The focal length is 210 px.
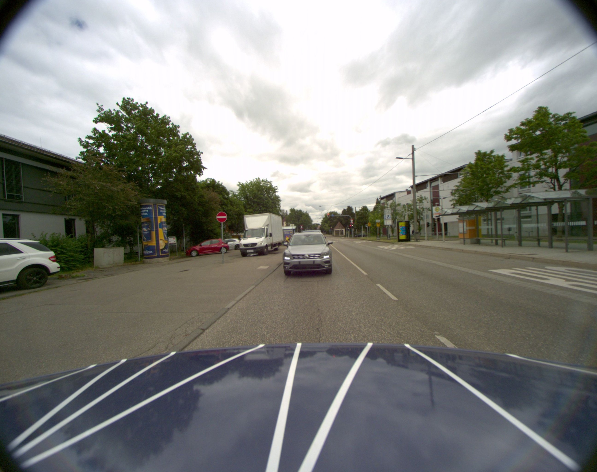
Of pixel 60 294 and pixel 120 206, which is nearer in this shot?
pixel 60 294

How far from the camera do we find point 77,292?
731cm

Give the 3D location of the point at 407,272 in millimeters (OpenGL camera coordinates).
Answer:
(4286, -1359, -8371)

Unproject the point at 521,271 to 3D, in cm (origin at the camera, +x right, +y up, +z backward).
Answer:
(794, -119, -749)

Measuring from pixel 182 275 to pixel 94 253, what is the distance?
8767 mm

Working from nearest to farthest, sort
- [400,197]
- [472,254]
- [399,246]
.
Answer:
[472,254] < [399,246] < [400,197]

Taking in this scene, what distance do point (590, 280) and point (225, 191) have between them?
3424 cm

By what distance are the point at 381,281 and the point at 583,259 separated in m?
8.20

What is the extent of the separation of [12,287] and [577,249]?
75.7 ft

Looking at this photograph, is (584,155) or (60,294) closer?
(60,294)

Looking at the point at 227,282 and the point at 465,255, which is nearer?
the point at 227,282

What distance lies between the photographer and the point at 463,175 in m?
30.7

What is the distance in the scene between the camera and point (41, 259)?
301 inches

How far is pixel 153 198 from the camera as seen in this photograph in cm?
1658

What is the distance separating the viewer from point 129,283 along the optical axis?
8.43 meters

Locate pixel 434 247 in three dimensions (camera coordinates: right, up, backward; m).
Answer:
(9.91, -0.70, -15.45)

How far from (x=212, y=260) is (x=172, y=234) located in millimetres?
11369

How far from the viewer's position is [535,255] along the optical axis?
9.56m

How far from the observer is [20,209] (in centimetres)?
1295

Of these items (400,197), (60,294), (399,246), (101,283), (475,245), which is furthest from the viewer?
(400,197)

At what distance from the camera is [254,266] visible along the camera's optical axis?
1115 cm

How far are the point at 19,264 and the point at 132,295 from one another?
442 cm

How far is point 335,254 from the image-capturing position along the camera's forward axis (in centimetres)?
1564
